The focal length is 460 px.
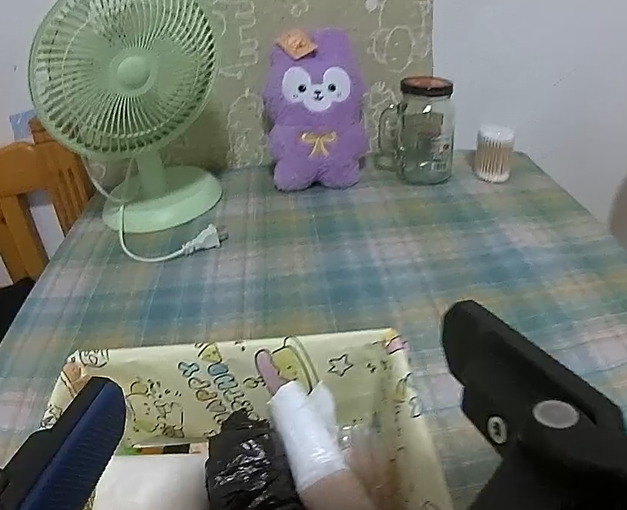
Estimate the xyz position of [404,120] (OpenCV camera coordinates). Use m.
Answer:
(0.122, -0.178, 0.586)

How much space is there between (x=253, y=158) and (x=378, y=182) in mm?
203

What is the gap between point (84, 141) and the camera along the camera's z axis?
1.460 ft

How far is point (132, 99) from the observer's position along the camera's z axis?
431mm

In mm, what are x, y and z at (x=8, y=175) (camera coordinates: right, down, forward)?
(-506, -131, 634)

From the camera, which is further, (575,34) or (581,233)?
(575,34)

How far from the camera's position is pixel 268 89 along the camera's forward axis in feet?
1.953

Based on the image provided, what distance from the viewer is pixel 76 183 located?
0.654 metres

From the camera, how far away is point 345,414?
0.897ft

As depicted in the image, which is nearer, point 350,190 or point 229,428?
point 229,428

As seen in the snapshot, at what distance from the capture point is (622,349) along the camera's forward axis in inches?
13.34

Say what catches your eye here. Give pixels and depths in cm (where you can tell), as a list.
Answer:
- white-and-beige roll (319, 458): 20.8 cm
- glass jar (426, 132)
- green desk fan (125, 88): 41.9 cm
- purple plush toy (316, 110): 57.6 cm
- cotton-swab tub (496, 151): 60.0 cm
- plaid table (413, 254): 48.5 cm

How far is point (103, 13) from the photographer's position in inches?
14.96

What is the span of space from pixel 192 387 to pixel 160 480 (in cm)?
6.0

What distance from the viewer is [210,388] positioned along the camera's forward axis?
0.838 feet

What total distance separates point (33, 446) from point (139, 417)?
8.15 inches

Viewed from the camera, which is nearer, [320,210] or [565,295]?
[565,295]

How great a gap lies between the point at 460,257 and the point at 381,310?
121mm
